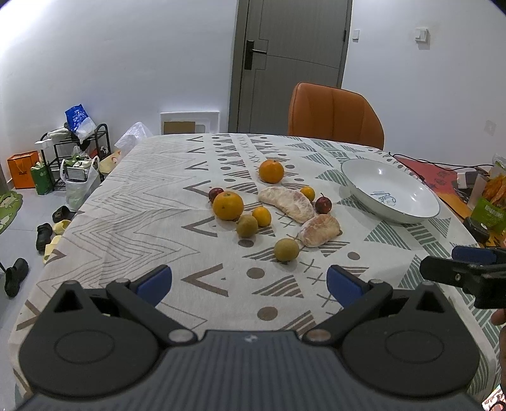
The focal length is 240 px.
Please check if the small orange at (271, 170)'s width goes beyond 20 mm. yes
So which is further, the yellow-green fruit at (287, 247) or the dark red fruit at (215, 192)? the dark red fruit
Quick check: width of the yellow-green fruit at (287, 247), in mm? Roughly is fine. 28 mm
